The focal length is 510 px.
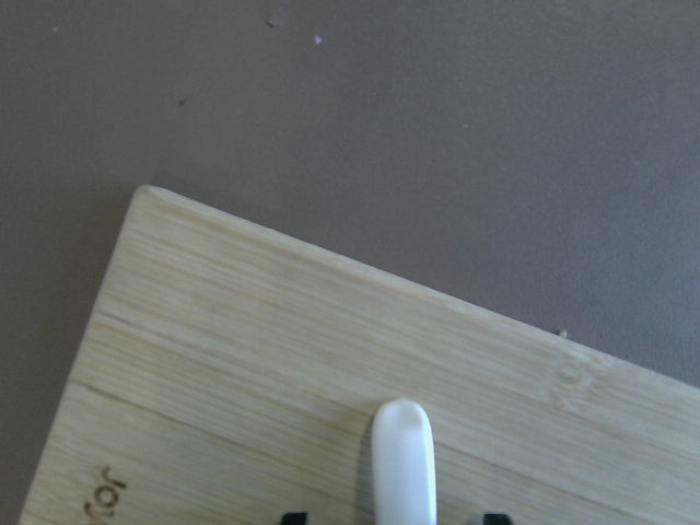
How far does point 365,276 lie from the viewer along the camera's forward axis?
0.497 feet

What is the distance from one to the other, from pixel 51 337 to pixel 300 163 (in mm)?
102

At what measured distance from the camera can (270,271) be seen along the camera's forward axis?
15.1 centimetres

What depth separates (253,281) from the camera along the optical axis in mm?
151

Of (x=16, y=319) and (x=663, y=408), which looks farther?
(x=16, y=319)

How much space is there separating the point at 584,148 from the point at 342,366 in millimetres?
104

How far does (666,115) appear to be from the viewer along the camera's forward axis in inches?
6.39

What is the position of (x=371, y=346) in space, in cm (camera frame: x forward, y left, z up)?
(15.1, -0.6, -2.5)

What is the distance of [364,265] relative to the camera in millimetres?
155

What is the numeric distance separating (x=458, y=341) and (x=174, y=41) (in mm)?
133

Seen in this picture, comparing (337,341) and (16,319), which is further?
(16,319)

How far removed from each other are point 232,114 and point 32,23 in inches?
2.92

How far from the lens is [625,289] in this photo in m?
0.17

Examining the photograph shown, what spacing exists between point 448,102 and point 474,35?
0.02 metres

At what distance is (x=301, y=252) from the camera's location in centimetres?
15.2

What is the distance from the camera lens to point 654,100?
16.2cm

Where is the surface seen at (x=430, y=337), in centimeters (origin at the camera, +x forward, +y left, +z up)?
(15.0, -2.4, -2.3)

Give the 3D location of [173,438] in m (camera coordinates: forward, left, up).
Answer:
(0.153, 0.054, -0.054)

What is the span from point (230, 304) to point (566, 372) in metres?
0.10

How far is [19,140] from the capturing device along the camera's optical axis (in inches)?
6.67
